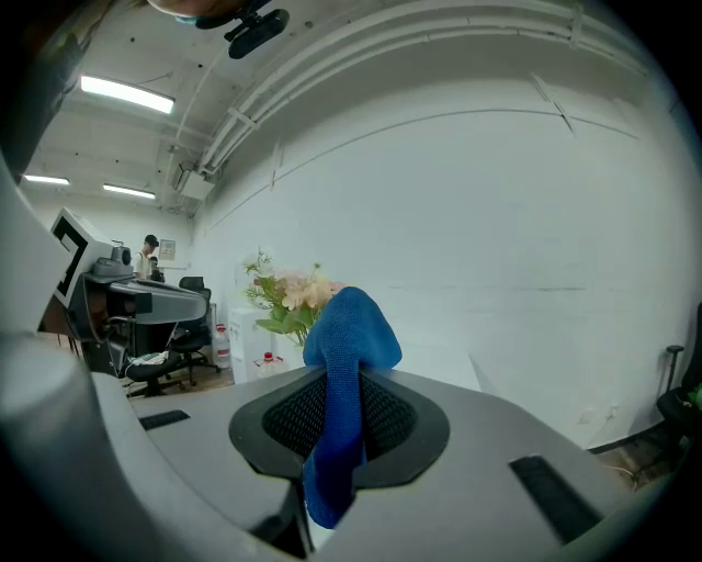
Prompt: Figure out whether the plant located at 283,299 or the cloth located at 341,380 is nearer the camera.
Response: the cloth

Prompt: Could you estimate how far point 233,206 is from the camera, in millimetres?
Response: roughly 2115 millimetres

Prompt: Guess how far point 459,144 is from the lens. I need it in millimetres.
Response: roughly 692 millimetres

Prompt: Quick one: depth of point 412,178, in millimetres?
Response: roughly 843 millimetres

